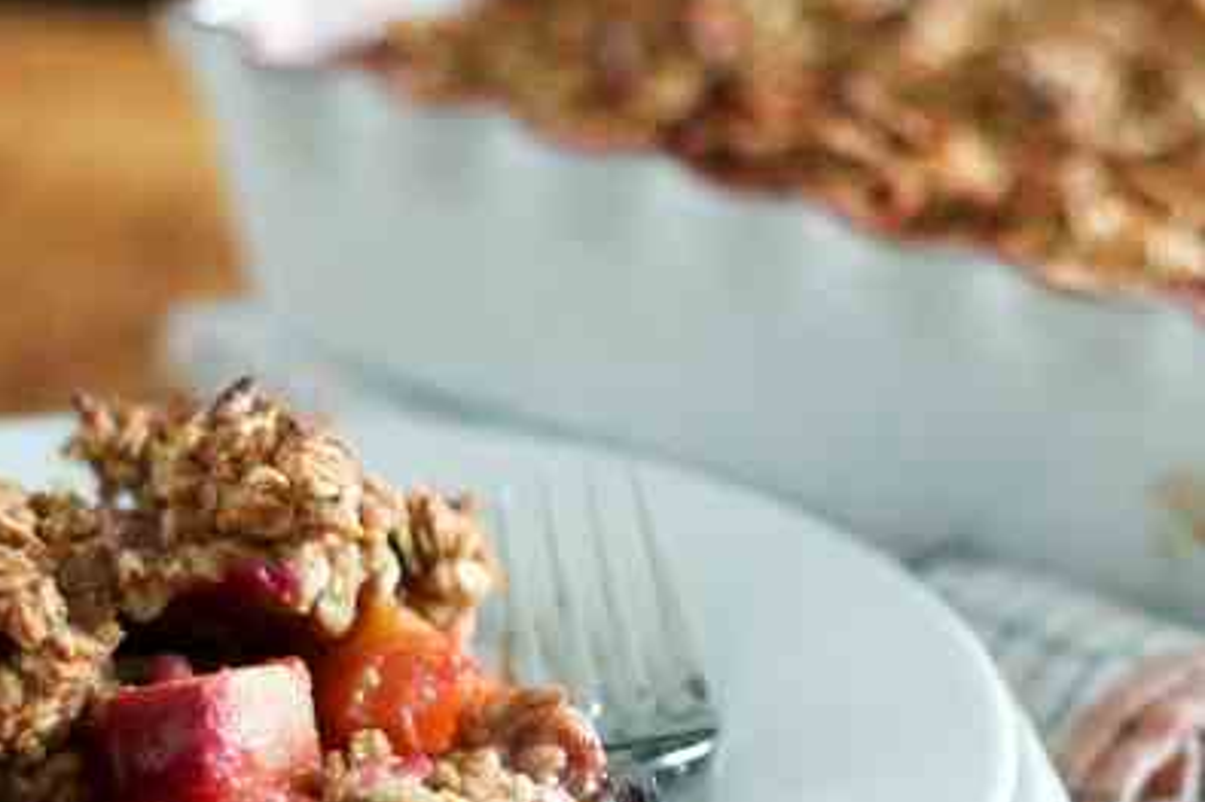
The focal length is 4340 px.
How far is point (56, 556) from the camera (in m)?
0.54
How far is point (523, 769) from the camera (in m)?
0.53
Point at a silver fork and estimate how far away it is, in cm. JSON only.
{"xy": [645, 760], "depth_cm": 54.7}
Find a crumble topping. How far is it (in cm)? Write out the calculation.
Pixel: (269, 513)
Endpoints: (71, 452), (492, 577)
Apparent size = sqrt((492 - 71)**2 + (577 - 452)**2) = 439 px
Physical size ~ 5.5 cm
Distance = focal length * physical size / apparent size = 4340 * 5.5 / 439 = 54.4 cm
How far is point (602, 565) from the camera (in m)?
0.60
